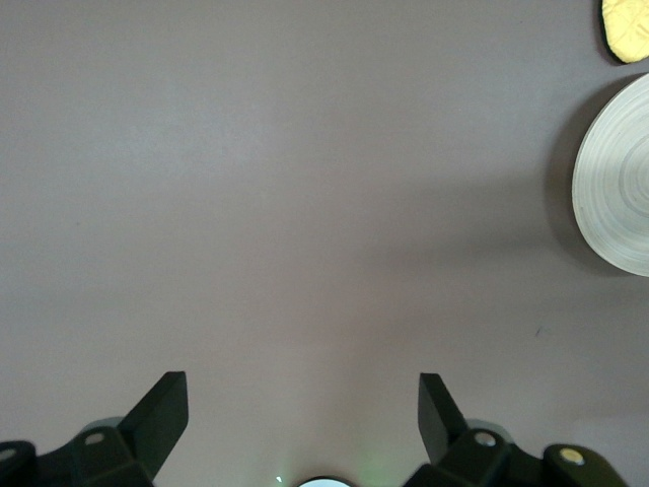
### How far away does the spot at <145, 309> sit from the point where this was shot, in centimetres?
63.5 cm

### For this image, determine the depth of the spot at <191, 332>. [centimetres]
64.4 cm

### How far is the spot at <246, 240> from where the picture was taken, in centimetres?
61.1 cm

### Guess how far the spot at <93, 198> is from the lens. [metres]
0.596 m

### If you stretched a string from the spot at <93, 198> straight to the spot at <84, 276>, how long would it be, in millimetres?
128 mm

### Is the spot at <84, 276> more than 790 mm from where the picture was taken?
no

